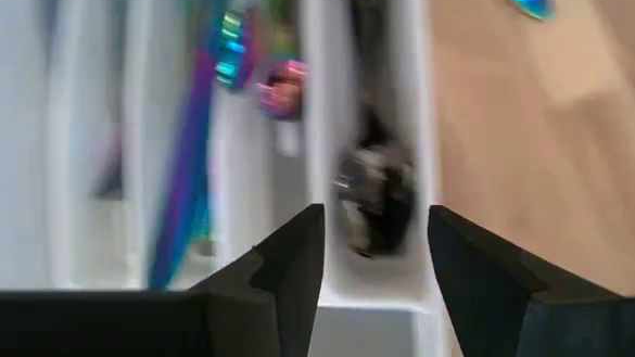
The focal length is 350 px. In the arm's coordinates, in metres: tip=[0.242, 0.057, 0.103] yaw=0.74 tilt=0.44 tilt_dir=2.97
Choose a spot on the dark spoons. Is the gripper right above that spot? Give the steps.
Dark spoons: pixel (375, 195)
Where the gripper would land: (408, 191)
Gap right in the picture ≈ -0.017 m
Gap up in the picture ≈ -0.002 m
Picture right, in the arm's axes = (cos(yaw), sin(yaw)) = (cos(0.74), sin(0.74)) = (0.738, 0.674)
Picture up, in the arm's axes = (-sin(yaw), cos(yaw)) = (-0.674, 0.738)
Move = gap right · picture right + gap up · picture up = -0.017 · (0.738, 0.674) + (-0.002) · (-0.674, 0.738) = (-0.011, -0.013) m
Target = tip + move = (0.242, 0.057) + (-0.011, -0.013) = (0.231, 0.044) m
Distance to move = √((-0.011)² + (-0.013)²) = 0.017 m
Lined up (within 0.02 m)? 0.017 < 0.02, so yes
